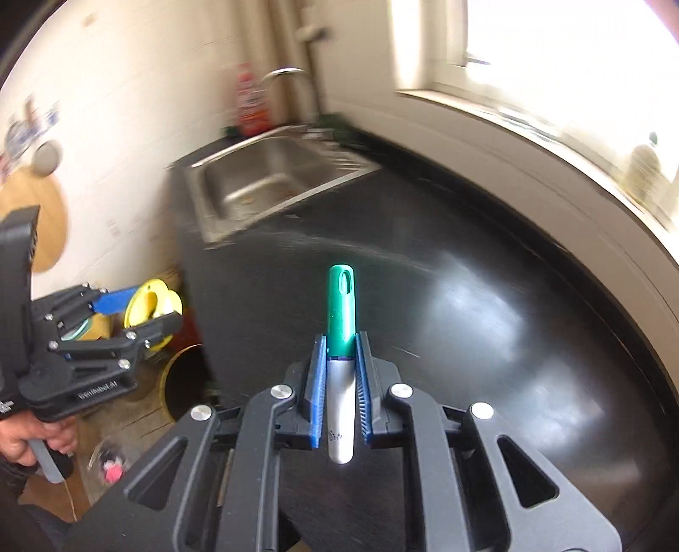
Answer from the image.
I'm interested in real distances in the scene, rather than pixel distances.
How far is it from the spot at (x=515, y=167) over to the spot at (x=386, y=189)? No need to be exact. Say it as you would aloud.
Twenty-five centimetres
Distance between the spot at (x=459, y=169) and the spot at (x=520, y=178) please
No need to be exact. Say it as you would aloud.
Thirteen centimetres
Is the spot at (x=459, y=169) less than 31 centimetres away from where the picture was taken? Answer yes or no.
No
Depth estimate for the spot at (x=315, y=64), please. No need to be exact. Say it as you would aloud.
Fifty-eight centimetres
